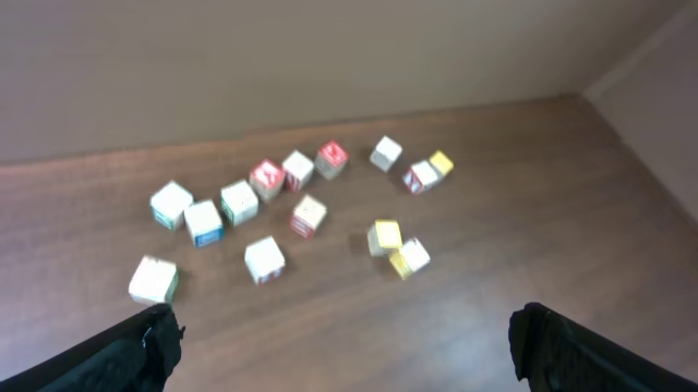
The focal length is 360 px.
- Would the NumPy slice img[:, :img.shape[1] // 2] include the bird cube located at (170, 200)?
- yes
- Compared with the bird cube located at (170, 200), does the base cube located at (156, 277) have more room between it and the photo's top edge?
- yes
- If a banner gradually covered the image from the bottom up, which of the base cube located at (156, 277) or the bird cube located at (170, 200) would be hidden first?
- the base cube
